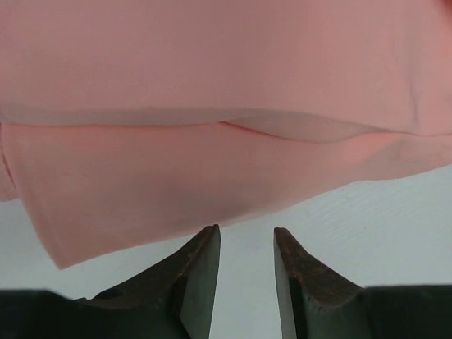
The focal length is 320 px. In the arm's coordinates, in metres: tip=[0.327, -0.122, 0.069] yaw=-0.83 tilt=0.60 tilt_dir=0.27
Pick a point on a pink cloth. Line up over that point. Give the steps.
Pink cloth: at (393, 86)
Where the gripper would land: (225, 198)
Error right in the picture ≈ 0.104 m
Error up in the picture ≈ 0.062 m
Picture right, in the arm's axes = (cos(yaw), sin(yaw)) = (cos(-0.83), sin(-0.83)) = (0.675, -0.738)
Picture up, in the arm's axes = (-sin(yaw), cos(yaw)) = (0.738, 0.675)
Move = error right × picture right + error up × picture up = 0.104 × (0.675, -0.738) + 0.062 × (0.738, 0.675) = (0.116, -0.035) m
New position = tip + move = (0.327, -0.122) + (0.116, -0.035) = (0.443, -0.157) m
Length of the move = √(0.116² + (-0.035)²) = 0.121 m
Lined up to begin with (within 0.02 m)? 0.121 ≥ 0.02, so no
